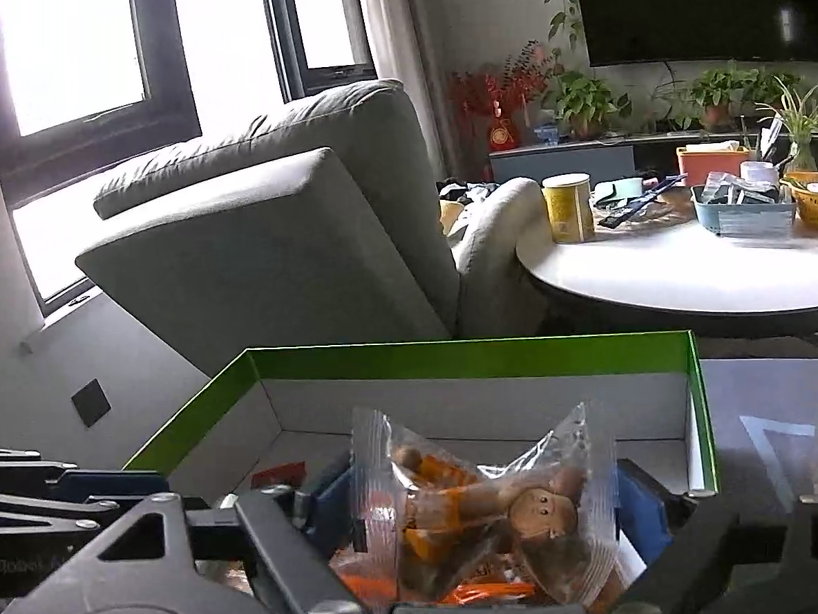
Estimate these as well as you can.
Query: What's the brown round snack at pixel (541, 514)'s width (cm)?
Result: 1.6cm.
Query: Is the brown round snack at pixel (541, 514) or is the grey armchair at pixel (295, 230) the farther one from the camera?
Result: The grey armchair.
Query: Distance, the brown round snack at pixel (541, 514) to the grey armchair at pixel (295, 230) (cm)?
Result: 49.4cm.
